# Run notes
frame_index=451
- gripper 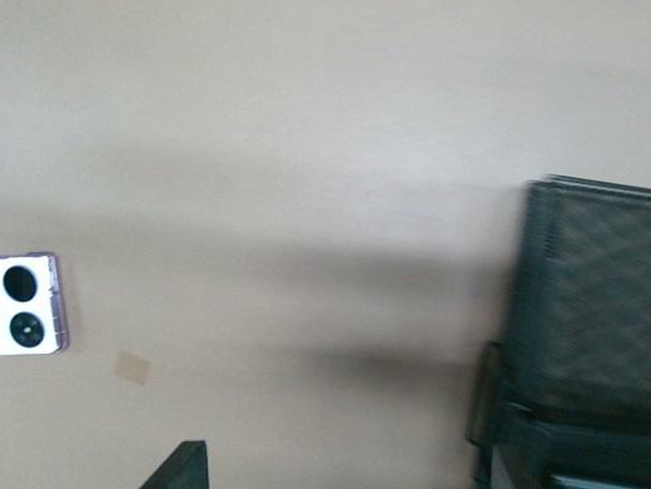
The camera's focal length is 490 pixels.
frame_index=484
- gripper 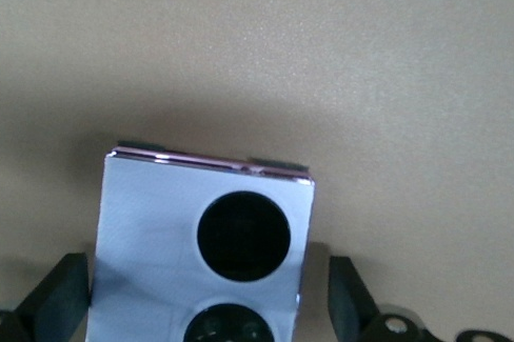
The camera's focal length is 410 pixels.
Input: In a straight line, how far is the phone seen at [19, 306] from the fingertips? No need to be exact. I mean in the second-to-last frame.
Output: 16 inches
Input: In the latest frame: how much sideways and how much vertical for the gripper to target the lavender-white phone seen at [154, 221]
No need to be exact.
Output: 1 inch left, 1 inch up
